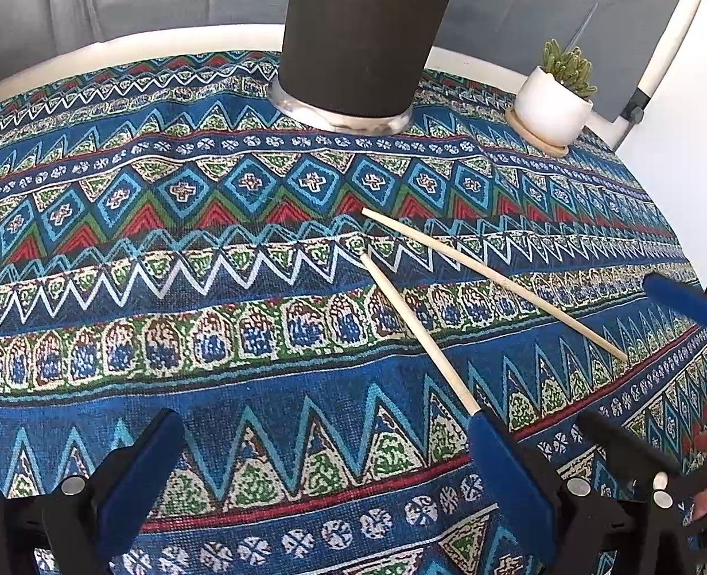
Along the camera's viewing axis, the black cylindrical holder located at (366, 25) is 171 mm out.
Given the white pot located at (555, 105) and the spot at (263, 181), the farther one from the lens is the white pot located at (555, 105).
Comparing the round table located at (211, 37) with the spot at (521, 395), the nearer to the camera is the spot at (521, 395).
From where the picture was taken, the spot at (179, 177) is about 173 mm away.
Between the spot at (301, 411) and the spot at (593, 351), the one more in the foreground is the spot at (301, 411).
